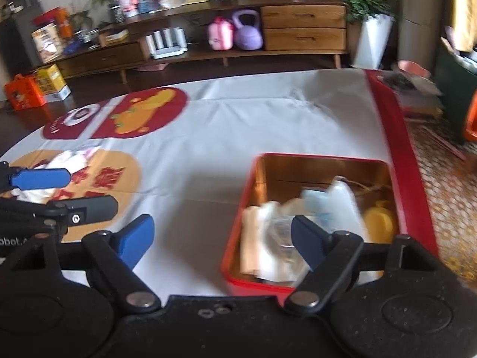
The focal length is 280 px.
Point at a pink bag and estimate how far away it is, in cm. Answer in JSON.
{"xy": [222, 29], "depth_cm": 161.1}
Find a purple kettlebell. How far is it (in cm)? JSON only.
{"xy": [247, 35], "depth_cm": 159.6}
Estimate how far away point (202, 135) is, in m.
0.52
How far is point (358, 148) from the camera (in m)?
0.42
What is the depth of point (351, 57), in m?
1.57
